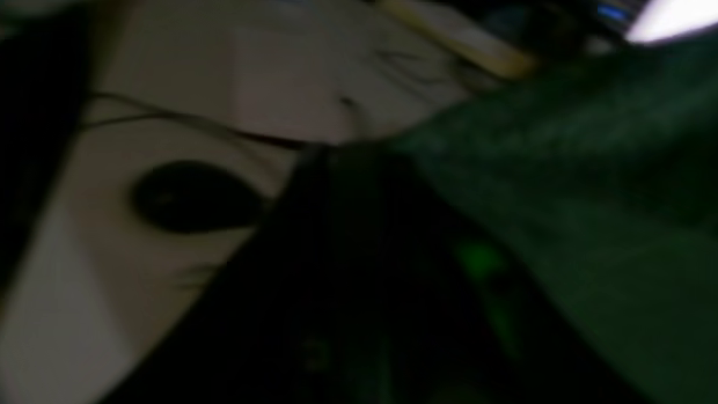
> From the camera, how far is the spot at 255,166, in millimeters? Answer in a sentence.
The z-distance from the camera to the spot at 255,166 is 606 millimeters.
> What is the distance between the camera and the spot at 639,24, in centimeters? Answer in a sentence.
The spot at 639,24 has a depth from the camera of 66.8 centimeters.
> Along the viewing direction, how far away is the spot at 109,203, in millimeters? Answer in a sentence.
From the viewpoint of this photo, the spot at 109,203 is 497 millimeters away.
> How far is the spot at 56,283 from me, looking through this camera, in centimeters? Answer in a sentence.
From where the picture was taken, the spot at 56,283 is about 41.7 centimeters away.
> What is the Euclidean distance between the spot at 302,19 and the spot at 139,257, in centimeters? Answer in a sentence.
The direct distance between the spot at 302,19 and the spot at 139,257 works out to 55.5 centimeters.
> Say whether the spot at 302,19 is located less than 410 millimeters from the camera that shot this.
no
